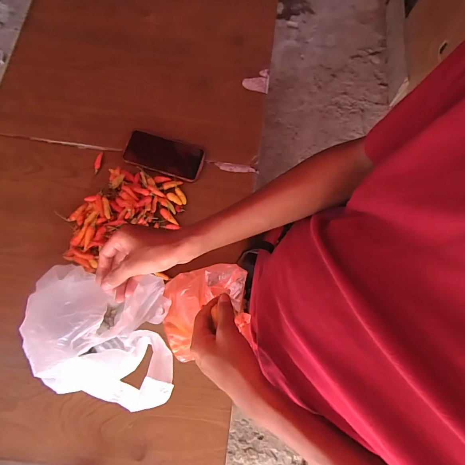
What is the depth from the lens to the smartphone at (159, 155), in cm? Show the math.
Edges: (127, 142), (202, 166)
True size parallel to the image plane ≈ 16.7 cm
Size in the image = √((202 − 127)² + (166 − 142)²) = 79 px
Focal length ≈ 320 px
Distance from the camera = focal length × true size / size in the image = 320 × 16.7 / 79 = 67.6 cm
